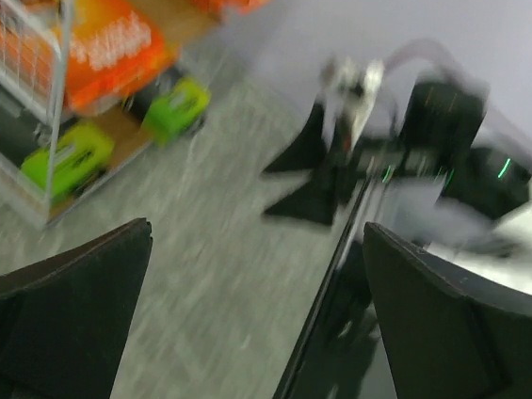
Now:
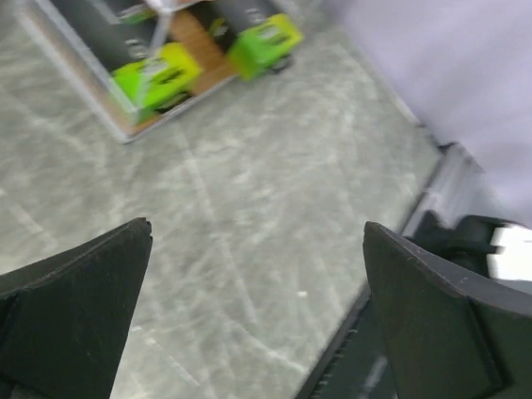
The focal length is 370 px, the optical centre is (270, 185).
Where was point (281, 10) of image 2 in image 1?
[187, 77]
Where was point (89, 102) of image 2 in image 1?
[0, 191]
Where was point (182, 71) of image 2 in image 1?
[93, 151]
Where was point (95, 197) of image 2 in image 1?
hidden
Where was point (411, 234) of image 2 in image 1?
[343, 263]
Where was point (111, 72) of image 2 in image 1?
[18, 164]
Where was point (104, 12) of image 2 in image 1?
[7, 107]
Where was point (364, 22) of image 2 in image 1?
[272, 71]
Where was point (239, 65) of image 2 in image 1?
[153, 132]
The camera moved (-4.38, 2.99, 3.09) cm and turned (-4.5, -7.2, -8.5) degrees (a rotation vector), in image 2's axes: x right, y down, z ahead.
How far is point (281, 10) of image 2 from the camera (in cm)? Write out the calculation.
Same point in image 1: (187, 77)
Lens distortion: small
Without the rotation = (187, 77) rotated by (4.5, 7.2, 8.5) degrees = (252, 39)
Disparity in x = 252 - 281 = -29 px
Pixels from centre = 252 - 270 = -18 px
Depth = (focal length × move right - pixels from centre × move ahead) / disparity = (370 × (-4.38) - (-18) × 3.09) / (-29) = (-1620.6 - (-55.62)) / (-29) = -1564.98 / (-29) = 54.0 cm
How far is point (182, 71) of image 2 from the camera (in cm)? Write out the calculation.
Same point in image 1: (93, 151)
Lens distortion: small
Without the rotation = (93, 151) rotated by (4.5, 7.2, 8.5) degrees = (154, 102)
Disparity in y = 102 - 71 = 31 px
Pixels from centre = 102 - 185 = -83 px
Depth = (focal length × move down - pixels from centre × move ahead) / disparity = (370 × 2.99 - (-83) × 3.09) / 31 = (1106.3 - (-256.47)) / 31 = 1362.77 / 31 = 44.0 cm
